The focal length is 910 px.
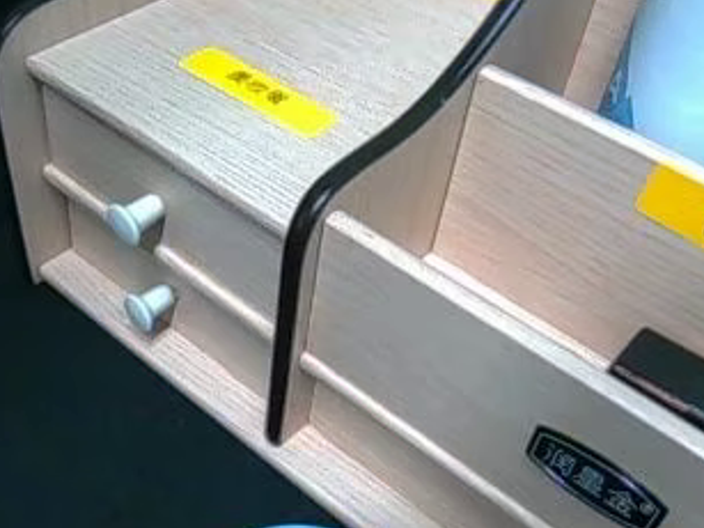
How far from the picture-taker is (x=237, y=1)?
0.291m

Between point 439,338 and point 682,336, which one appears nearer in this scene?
point 439,338

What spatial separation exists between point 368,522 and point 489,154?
0.103 metres

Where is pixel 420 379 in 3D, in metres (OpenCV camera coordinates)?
(0.016, 0.027, 0.212)

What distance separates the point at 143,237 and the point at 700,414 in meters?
0.151

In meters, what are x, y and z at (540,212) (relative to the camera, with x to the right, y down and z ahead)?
(0.047, -0.013, 0.240)

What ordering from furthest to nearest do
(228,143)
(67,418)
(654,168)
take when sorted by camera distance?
(67,418)
(228,143)
(654,168)

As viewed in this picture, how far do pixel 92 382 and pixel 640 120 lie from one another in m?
0.171

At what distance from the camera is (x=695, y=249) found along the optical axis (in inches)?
8.55

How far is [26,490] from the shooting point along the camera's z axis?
0.243 metres

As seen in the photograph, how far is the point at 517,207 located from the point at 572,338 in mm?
39

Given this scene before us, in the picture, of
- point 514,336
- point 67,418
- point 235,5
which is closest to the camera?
point 514,336

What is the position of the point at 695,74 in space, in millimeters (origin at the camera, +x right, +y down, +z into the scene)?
(76, -41, 217)

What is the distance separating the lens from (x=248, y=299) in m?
0.243

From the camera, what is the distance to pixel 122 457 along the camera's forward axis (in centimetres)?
25.5

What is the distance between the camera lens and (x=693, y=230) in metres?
0.216

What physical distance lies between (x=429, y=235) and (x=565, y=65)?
0.065 meters

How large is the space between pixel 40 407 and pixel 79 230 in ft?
0.207

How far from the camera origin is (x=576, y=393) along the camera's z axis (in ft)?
0.599

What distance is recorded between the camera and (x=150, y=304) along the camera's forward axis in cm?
27.0

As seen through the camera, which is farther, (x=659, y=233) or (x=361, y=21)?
(x=361, y=21)

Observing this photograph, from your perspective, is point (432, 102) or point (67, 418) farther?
point (67, 418)

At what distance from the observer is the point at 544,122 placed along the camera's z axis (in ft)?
0.747
